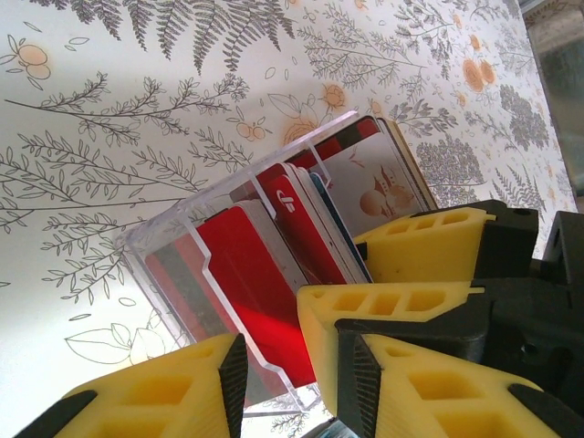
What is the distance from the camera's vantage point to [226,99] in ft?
0.694

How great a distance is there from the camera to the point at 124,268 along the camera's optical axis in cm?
16.2

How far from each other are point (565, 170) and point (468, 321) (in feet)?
1.871

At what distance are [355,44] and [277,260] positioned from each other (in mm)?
232

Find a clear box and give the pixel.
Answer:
(182, 245)

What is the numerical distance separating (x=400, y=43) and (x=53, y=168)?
307mm

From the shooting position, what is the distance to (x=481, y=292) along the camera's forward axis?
89 mm

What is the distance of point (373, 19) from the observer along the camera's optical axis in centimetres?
31.6

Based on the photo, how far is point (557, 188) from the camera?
483 millimetres

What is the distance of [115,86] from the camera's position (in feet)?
0.578

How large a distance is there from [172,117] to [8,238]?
0.094 metres

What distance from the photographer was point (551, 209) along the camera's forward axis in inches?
18.02

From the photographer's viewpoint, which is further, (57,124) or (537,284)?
(57,124)

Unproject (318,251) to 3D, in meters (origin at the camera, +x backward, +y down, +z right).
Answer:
(-0.135, 0.012, 0.009)

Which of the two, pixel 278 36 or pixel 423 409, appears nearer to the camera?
pixel 423 409

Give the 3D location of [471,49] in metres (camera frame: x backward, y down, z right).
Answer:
(-0.419, -0.202, 0.210)

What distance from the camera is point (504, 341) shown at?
0.258 feet

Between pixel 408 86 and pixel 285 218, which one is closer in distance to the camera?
pixel 285 218
